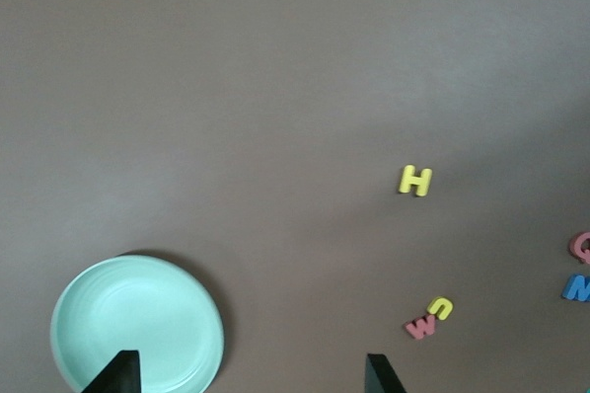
[request] How big is the sideways gap from the hand to the mint green plate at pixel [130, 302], and which way? No need to be exact. Spell it out.
[reply] left seventeen centimetres
[request] Give the depth of the mint green plate relative to the camera. No need to be exact. Spell it out.
[reply] forty-six centimetres
